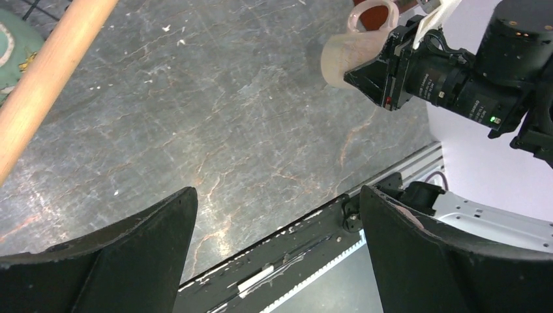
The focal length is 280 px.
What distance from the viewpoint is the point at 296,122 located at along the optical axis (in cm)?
50.8

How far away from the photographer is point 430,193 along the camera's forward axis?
1.692 ft

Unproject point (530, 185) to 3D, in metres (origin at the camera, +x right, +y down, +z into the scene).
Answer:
(0.580, 0.066, 0.648)

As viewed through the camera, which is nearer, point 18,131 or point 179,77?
point 18,131

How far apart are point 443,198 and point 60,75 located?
21.68 inches

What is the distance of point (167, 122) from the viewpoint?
387mm

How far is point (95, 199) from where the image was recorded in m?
0.345

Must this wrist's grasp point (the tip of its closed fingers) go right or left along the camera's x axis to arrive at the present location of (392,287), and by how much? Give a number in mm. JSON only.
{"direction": "right", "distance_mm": 44}

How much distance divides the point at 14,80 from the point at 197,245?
0.287 m

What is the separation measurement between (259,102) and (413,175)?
0.470 metres

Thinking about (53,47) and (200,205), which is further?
(200,205)

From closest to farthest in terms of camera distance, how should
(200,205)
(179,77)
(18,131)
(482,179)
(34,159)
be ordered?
(18,131) < (34,159) < (179,77) < (200,205) < (482,179)

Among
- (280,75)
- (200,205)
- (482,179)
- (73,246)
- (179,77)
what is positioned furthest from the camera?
(482,179)

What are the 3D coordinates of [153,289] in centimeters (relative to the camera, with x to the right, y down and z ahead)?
(-4.4, 4.6, 9.7)

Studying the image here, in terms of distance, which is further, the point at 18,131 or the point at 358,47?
the point at 358,47

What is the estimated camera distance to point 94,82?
13.28 inches

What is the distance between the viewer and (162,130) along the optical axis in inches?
15.08

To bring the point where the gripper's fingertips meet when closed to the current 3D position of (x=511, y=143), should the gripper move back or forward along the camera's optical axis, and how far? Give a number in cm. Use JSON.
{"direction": "forward", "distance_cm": 12.7}

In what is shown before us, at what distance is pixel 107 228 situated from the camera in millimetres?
91

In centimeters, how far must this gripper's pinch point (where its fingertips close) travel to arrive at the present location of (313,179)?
39.5

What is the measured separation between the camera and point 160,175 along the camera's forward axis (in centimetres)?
38.6

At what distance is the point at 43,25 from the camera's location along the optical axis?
30.7cm

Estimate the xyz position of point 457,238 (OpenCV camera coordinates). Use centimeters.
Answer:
(5.0, 2.3, 7.9)

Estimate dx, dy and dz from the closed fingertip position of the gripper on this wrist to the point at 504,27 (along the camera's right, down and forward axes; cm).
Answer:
(17.7, -12.1, 7.0)

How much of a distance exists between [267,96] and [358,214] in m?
0.311

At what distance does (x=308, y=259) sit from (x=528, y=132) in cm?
39.8

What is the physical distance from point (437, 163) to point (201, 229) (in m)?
0.666
